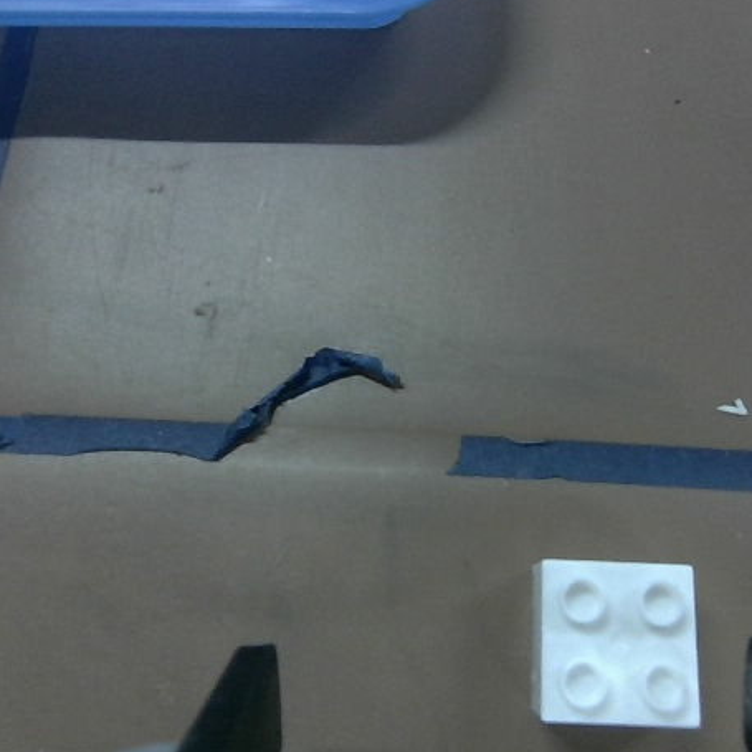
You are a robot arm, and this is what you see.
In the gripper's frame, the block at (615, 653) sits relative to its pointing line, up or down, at 0.5 cm up.
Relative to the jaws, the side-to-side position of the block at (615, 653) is 2.1 cm right.
